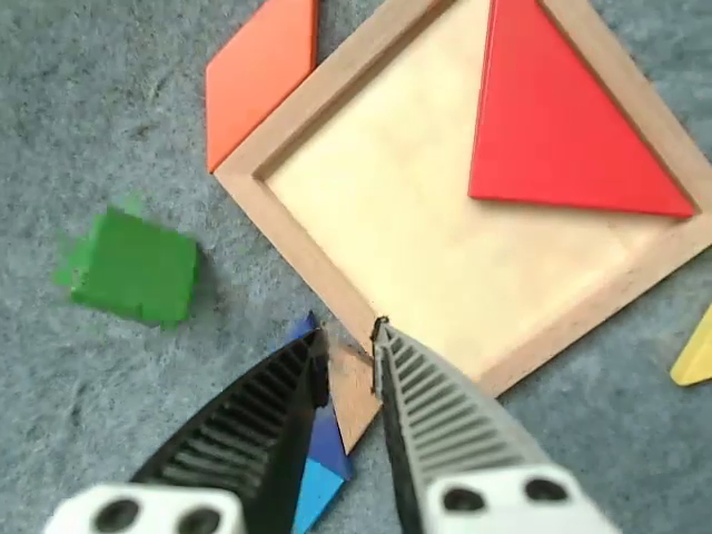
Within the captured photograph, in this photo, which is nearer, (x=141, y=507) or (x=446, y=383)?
(x=141, y=507)

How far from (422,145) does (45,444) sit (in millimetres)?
198

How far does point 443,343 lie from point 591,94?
0.093 meters

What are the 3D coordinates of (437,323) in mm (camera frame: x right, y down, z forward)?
(30, 20, 180)

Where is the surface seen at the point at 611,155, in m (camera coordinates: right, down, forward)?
(0.079, -0.034, 0.155)

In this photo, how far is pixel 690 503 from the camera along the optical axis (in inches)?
7.27

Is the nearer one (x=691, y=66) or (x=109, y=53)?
(x=691, y=66)

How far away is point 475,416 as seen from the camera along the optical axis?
0.092 meters

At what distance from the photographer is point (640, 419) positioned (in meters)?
0.180

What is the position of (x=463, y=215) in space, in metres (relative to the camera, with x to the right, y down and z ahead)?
(0.037, -0.018, 0.171)

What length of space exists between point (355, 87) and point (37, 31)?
117mm

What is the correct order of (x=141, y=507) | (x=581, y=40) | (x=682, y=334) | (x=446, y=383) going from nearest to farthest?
(x=141, y=507)
(x=446, y=383)
(x=581, y=40)
(x=682, y=334)

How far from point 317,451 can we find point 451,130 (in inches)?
4.91

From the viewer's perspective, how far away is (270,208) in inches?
6.74

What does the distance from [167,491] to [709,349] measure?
168mm

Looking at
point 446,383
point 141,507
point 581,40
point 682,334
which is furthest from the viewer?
point 682,334

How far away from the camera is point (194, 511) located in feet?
0.233

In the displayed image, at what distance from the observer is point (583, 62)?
151 mm

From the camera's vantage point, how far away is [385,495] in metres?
0.199

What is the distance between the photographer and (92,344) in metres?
0.201

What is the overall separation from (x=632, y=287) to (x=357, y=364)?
0.095m

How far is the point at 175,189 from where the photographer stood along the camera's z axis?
184mm
